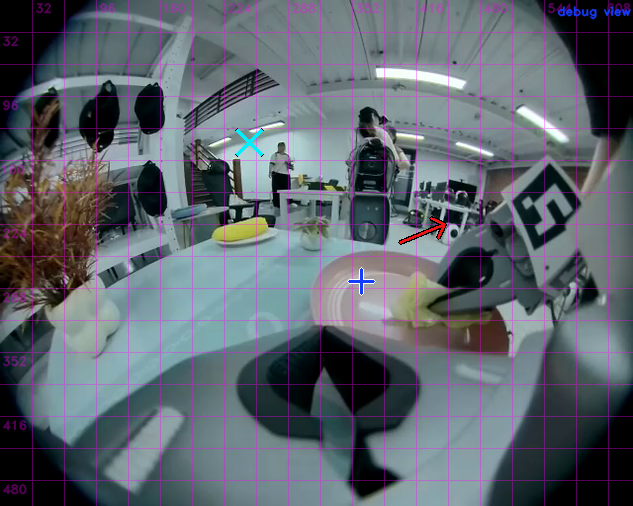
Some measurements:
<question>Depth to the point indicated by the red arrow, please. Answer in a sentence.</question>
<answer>The point indicated by the red arrow appears at a camera distance of 2.540 m.</answer>
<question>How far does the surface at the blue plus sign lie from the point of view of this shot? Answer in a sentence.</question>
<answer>In camera coordinates, the surface at the blue plus sign has a depth of 0.233 m.</answer>
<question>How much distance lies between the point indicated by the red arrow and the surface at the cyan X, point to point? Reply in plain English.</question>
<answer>Straight-line distance, the point indicated by the red arrow to the surface at the cyan X: 5.857 m.</answer>
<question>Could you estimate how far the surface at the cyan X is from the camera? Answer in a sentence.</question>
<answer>Seen from the camera, the surface at the cyan X lies at a depth of 3.908 m.</answer>
